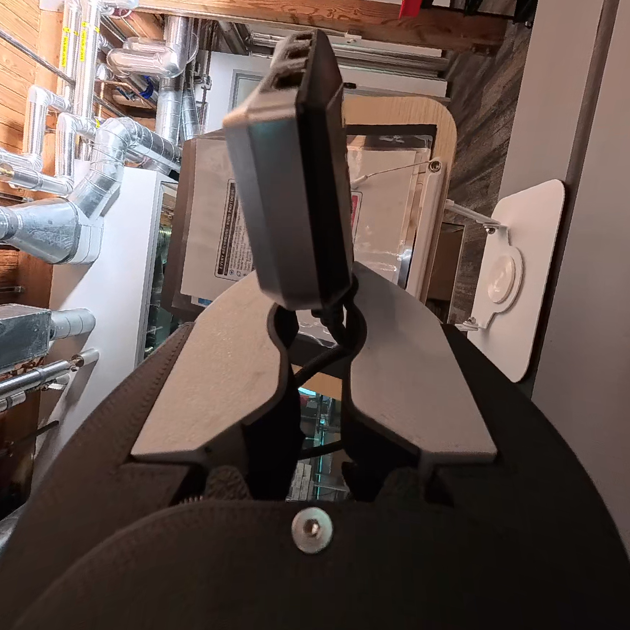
Of the two, pixel <434, 216> and pixel <462, 262>, the farther is pixel <462, 262>.
Looking through the camera, pixel <164, 390> is about 0.08 m away.
Relative to the camera, pixel <52, 306> sits at a depth of 2.85 m.
The distance from the camera to pixel <154, 407> is 0.07 m.
